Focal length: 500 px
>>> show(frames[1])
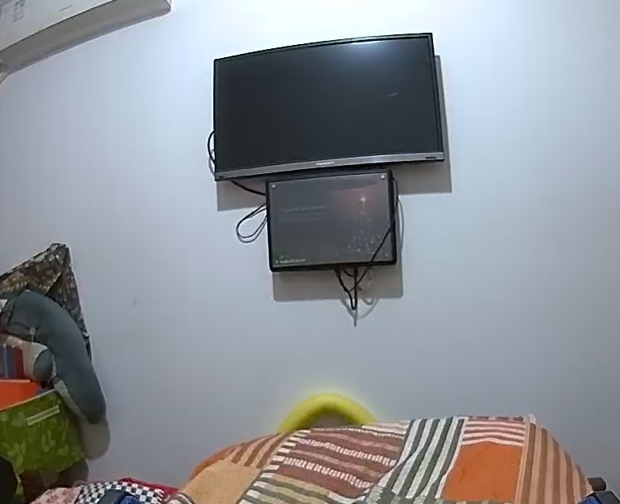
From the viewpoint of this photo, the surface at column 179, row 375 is 1.69 meters away.
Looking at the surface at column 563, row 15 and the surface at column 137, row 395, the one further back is the surface at column 137, row 395.
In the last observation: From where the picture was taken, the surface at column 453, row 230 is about 1.52 meters away.
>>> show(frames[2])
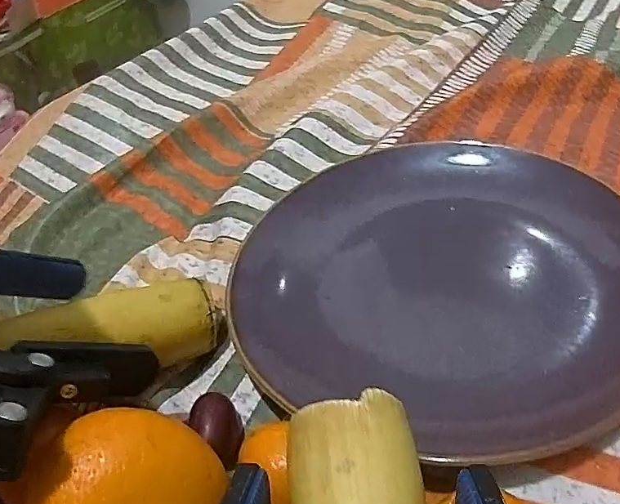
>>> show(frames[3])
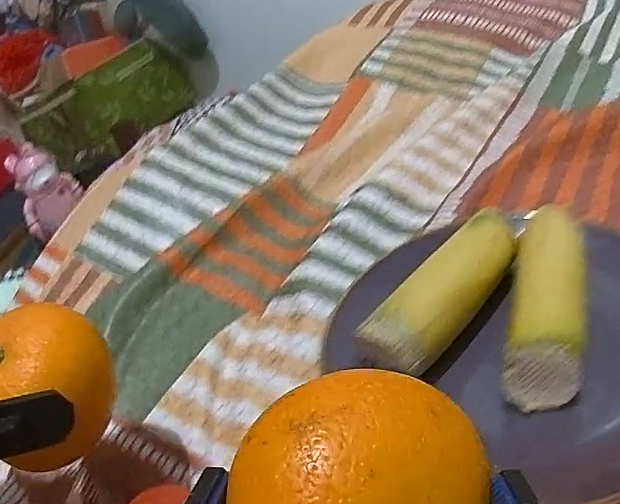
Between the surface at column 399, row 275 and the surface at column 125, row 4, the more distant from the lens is the surface at column 125, row 4.
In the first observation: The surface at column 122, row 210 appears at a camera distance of 1.75 meters.
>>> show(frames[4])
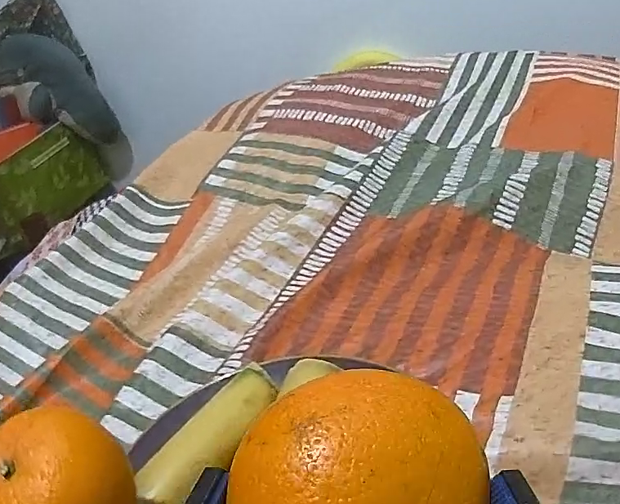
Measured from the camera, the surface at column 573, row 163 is 0.40 meters away.
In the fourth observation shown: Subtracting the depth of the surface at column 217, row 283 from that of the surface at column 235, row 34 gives 0.98 meters.
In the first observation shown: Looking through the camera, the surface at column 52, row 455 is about 1.51 meters away.
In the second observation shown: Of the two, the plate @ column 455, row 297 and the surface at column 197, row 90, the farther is the surface at column 197, row 90.
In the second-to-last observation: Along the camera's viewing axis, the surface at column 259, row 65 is 1.61 meters out.
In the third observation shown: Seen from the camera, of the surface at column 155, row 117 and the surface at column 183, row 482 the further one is the surface at column 155, row 117.
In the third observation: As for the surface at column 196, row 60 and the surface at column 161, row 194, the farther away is the surface at column 196, row 60.
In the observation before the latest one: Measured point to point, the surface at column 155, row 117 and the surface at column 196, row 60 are 0.26 meters apart.
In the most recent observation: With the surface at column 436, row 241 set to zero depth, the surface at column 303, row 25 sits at 0.92 meters.
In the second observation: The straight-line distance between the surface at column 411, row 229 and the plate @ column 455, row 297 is 0.05 meters.
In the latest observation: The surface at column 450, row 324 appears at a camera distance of 0.30 meters.
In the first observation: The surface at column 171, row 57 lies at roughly 1.74 meters from the camera.
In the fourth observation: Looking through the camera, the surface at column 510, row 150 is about 0.45 meters away.
